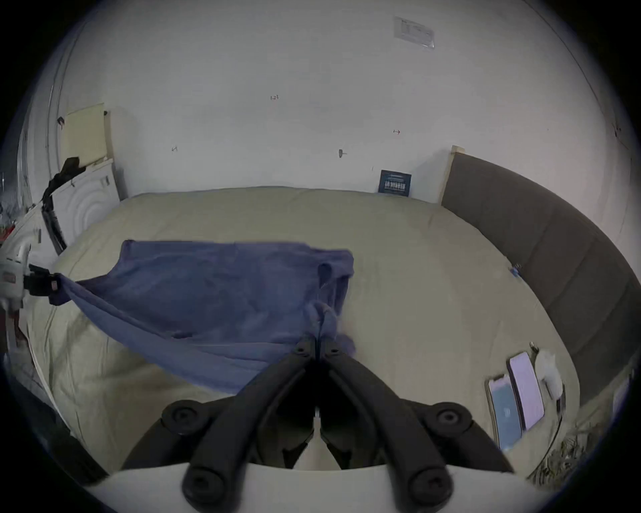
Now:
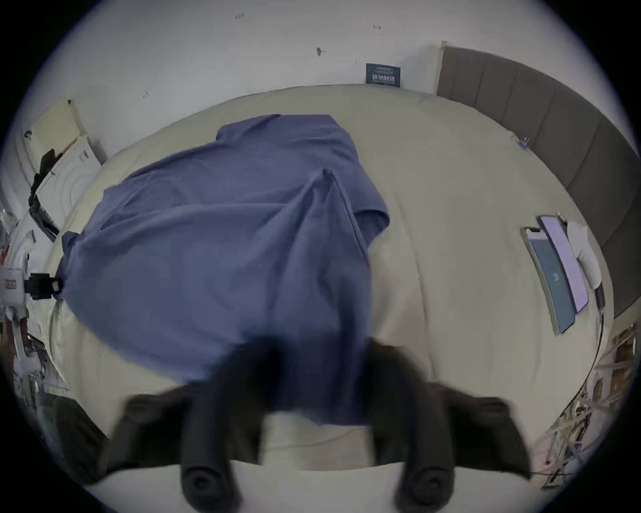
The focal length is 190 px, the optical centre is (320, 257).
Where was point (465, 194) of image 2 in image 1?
[443, 366]
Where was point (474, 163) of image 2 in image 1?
[460, 324]
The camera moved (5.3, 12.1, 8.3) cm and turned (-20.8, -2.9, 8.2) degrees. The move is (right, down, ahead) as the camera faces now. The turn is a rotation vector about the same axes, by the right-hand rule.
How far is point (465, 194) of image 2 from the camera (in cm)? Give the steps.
Match in image 1: (443, 366)
Lens distortion: too large to triangulate
Estimated depth ≈ 16.5 cm
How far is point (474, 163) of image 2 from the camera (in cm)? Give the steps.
Match in image 1: (460, 324)
Lens distortion: too large to triangulate
Estimated depth ≈ 19.8 cm
